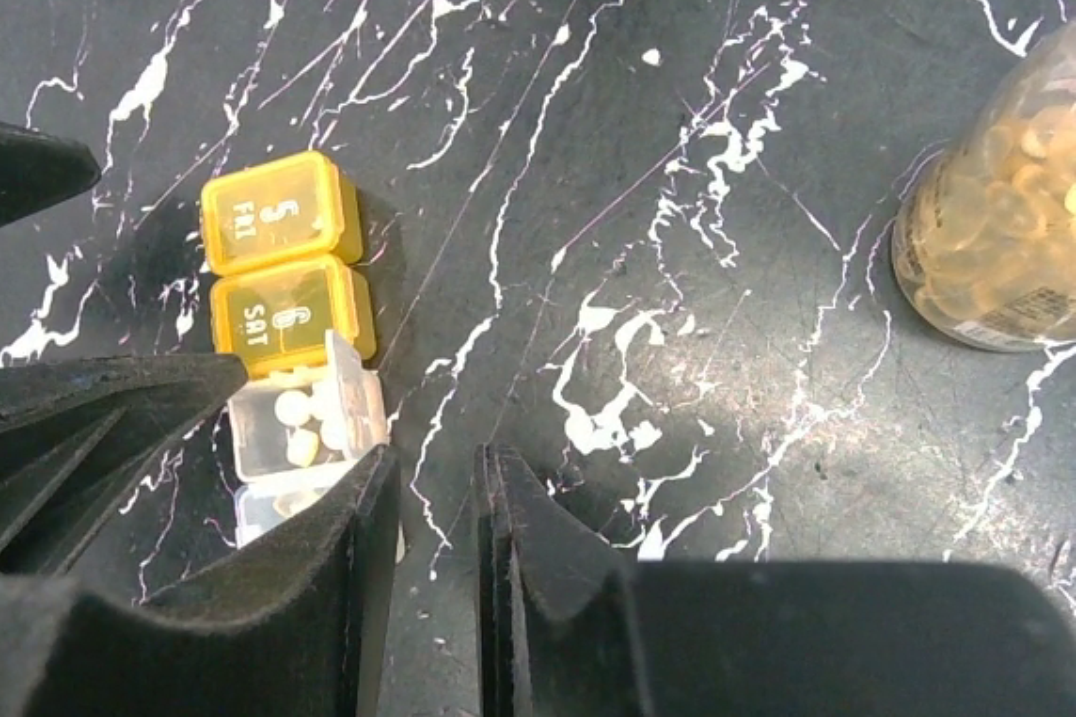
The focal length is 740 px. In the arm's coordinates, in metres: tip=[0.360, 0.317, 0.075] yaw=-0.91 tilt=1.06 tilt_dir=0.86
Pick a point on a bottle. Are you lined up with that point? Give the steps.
Bottle: pixel (986, 226)
Spot straight below the gripper: (507, 464)
Gap right in the image ≈ 0.102 m
Gap up in the image ≈ 0.040 m
Image right, in the arm's axes = (cos(yaw), sin(yaw)) = (cos(-0.91), sin(-0.91)) = (0.614, -0.790)
Image up, in the arm's axes = (-sin(yaw), cos(yaw)) = (0.790, 0.614)
Move = gap right · image right + gap up · image up = 0.102 · (0.614, -0.790) + 0.040 · (0.790, 0.614) = (0.094, -0.056) m
Target = tip + move = (0.360, 0.317) + (0.094, -0.056) = (0.454, 0.261) m
Length of the move = √(0.094² + (-0.056)²) = 0.109 m
Lined up (within 0.02 m)? 0.109 ≥ 0.02, so no
